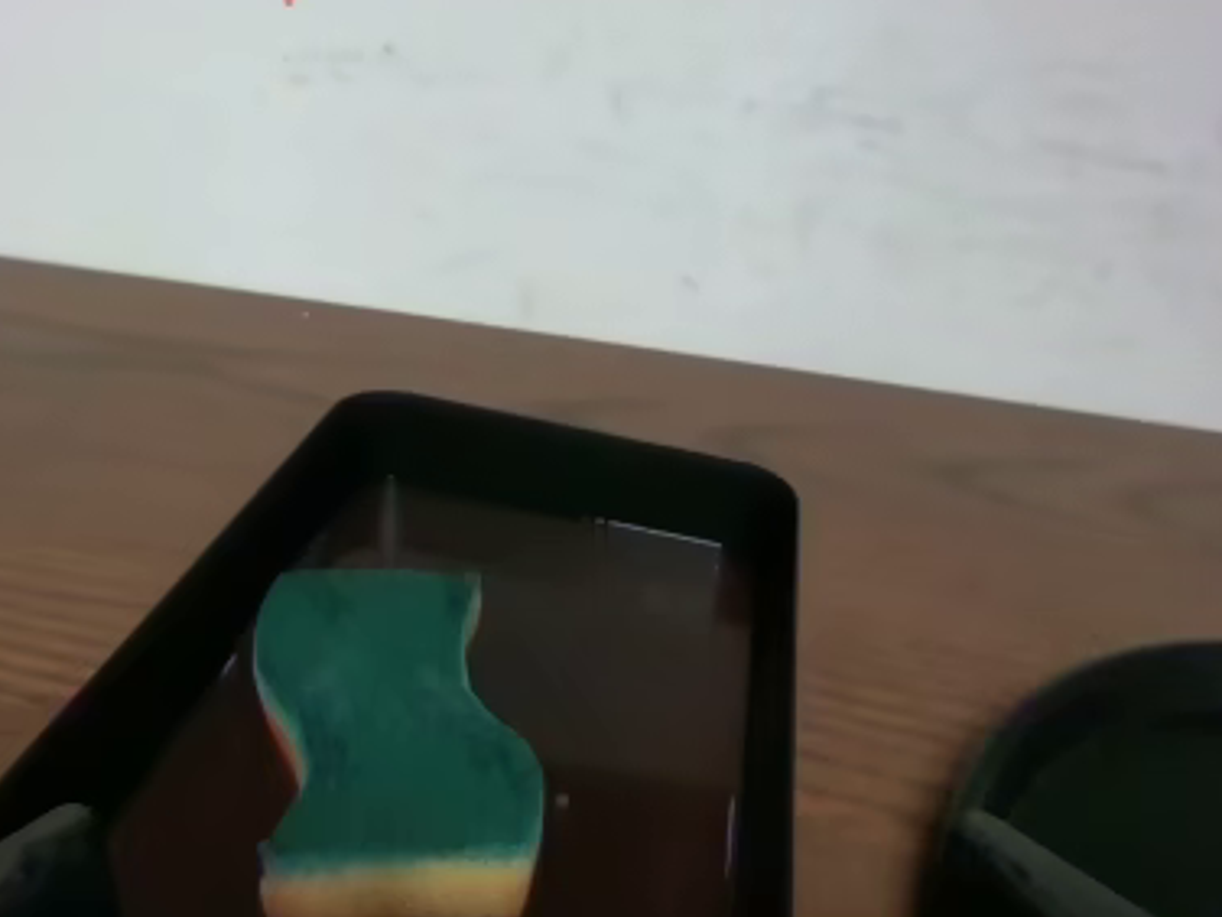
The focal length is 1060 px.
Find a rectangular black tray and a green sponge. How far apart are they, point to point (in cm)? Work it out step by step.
Rectangular black tray: pixel (469, 456), depth ≈ 44.6 cm
Green sponge: pixel (404, 837), depth ≈ 26.1 cm
Offset in the image plane ≈ 10.0 cm
Depth offset = 44.6 - 26.1 = 18.5 cm
Straight-line distance = √(offset in the image plane² + depth offset²) = √(10.0² + 18.5²) = 21.0 cm
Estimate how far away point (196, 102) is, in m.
0.56
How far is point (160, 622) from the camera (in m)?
0.31
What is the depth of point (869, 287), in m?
0.57
